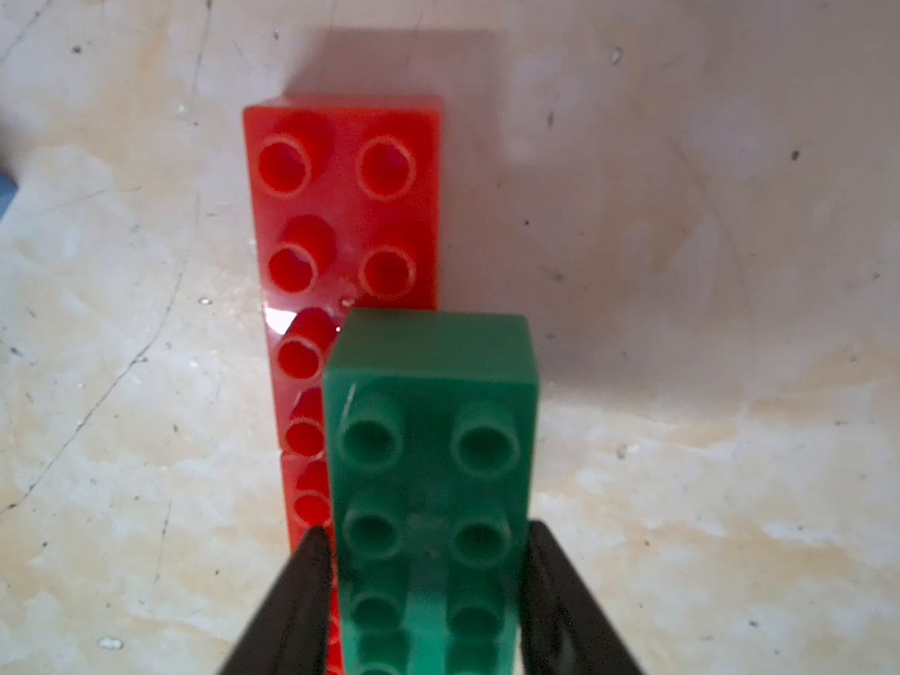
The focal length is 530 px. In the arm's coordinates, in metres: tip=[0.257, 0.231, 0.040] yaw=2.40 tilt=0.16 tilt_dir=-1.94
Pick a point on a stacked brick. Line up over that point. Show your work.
Stacked brick: at (432, 492)
Spot straight below the gripper: (418, 565)
Offset right in the picture ≈ 0.002 m
Offset up in the picture ≈ 0.020 m
Picture right, in the arm's axes = (cos(yaw), sin(yaw)) = (cos(2.40), sin(2.40)) = (-0.737, 0.675)
Picture up, in the arm's axes = (-sin(yaw), cos(yaw)) = (-0.675, -0.737)
Move = offset right × picture right + offset up × picture up = 0.002 × (-0.737, 0.675) + 0.020 × (-0.675, -0.737) = (-0.015, -0.013) m
Target = tip + move = (0.257, 0.231) + (-0.015, -0.013) = (0.242, 0.218) m
Distance to move = √((-0.015)² + (-0.013)²) = 0.01985 m
Lined up before the move (within 0.02 m)? 0.01985 < 0.02, so yes
